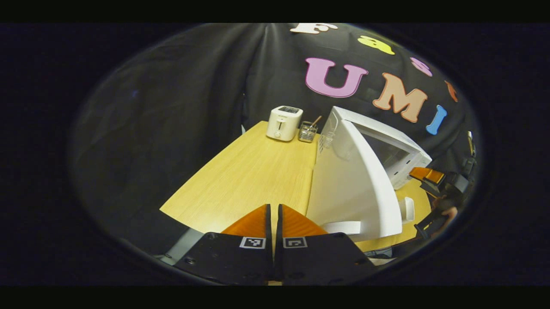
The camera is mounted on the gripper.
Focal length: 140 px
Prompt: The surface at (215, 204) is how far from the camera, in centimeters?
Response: 30.7 centimeters

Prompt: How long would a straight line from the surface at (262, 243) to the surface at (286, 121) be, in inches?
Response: 21.1 inches

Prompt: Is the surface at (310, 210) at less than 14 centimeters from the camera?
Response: No

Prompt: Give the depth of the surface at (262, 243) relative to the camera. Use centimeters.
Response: 6.9 centimeters

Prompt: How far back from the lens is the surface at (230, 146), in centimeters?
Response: 52.9 centimeters

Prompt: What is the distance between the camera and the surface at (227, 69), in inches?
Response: 19.0 inches

